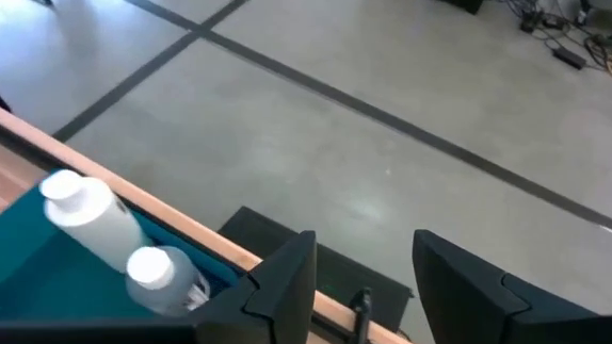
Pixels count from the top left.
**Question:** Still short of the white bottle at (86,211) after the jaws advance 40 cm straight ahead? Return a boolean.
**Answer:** false

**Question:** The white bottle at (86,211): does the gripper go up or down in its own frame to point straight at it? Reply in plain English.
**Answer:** Move down.

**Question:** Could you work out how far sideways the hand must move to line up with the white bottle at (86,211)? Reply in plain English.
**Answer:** I'd say 22.4 cm left.

